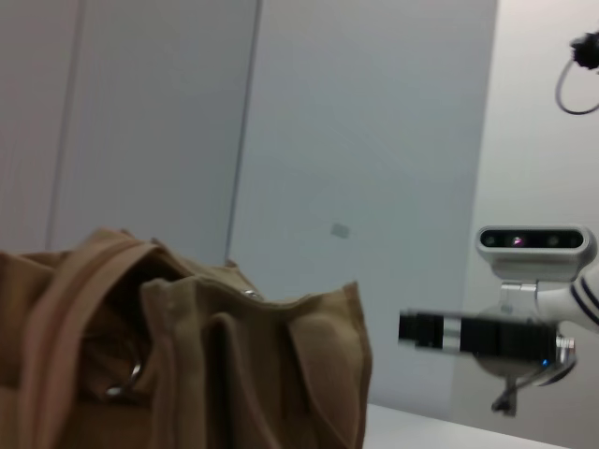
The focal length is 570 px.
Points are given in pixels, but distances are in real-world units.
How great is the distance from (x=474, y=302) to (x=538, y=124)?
12.64 inches

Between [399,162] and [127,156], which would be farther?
[399,162]

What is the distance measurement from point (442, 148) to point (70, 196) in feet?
1.818

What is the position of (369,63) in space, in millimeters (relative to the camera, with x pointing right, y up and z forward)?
(124, 268, 936)

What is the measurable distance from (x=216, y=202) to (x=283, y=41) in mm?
303

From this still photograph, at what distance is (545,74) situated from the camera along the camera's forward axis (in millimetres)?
949

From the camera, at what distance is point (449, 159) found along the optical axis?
894 mm

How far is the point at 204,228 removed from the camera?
92.5cm

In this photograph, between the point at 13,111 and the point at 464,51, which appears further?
the point at 464,51

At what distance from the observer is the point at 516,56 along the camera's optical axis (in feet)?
3.134

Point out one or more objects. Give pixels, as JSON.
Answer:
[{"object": "bag", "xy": [197, 366]}]

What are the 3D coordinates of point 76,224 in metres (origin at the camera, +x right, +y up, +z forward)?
(-0.244, 0.003, 0.647)

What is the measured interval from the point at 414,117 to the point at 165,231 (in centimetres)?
42.8

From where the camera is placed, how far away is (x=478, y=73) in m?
0.881

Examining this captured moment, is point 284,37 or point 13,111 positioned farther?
point 284,37

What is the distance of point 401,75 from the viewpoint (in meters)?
0.919

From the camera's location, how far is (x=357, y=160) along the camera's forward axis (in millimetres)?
941

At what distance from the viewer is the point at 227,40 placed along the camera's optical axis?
0.913 metres
